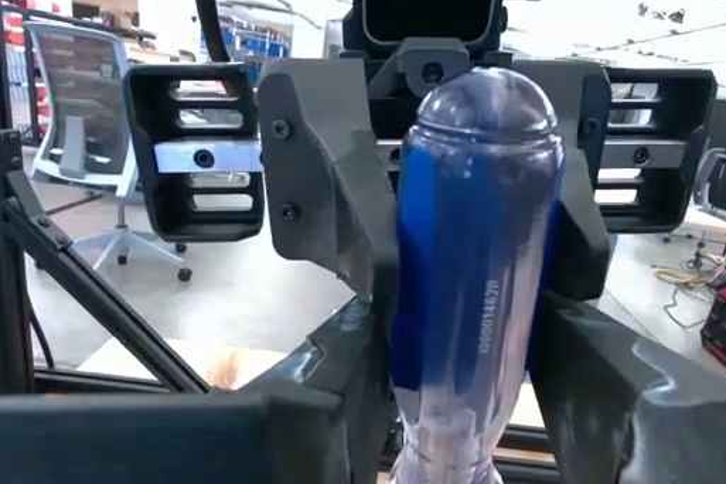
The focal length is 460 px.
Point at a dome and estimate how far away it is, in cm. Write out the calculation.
Position in the image: (487, 109)
Endpoints: (426, 96), (550, 106)
Apparent span = √((550 − 426)² + (106 − 96)²) = 124 px
Actual span ≈ 2.1 cm
Distance = focal length × actual span / apparent span = 460 × 2.1 / 124 = 7.8 cm
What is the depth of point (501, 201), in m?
0.073
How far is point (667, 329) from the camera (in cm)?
257.3
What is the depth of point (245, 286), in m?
2.367
